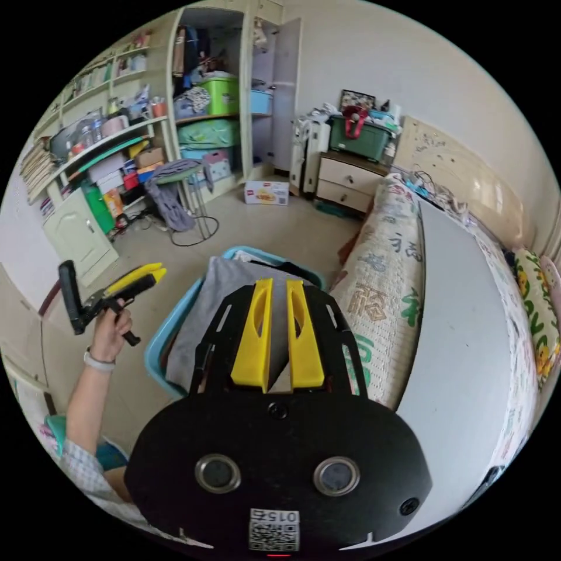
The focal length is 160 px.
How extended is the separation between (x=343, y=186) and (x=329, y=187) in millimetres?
129

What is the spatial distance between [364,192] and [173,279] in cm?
160.7

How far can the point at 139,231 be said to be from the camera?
1272mm

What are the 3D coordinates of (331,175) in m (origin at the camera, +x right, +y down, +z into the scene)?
(0.435, -0.945, 1.215)

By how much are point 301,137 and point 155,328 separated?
6.146 feet

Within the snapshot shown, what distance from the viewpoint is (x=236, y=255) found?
655mm

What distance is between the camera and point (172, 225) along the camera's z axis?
1.119 meters

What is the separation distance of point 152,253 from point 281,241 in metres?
1.059

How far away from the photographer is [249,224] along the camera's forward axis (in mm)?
1322

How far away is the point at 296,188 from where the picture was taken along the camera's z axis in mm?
1561

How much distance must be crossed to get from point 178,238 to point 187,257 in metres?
0.298

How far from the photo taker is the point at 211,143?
1.206 meters

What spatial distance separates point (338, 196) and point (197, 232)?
1.274 metres

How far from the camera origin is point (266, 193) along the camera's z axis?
1.445 metres

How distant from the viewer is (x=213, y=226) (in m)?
1.293

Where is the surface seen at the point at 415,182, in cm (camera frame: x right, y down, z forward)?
(104.4, -79.2, 87.9)

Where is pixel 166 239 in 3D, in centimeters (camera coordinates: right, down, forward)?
(-98.9, -38.6, 118.5)

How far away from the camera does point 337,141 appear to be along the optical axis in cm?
114.5
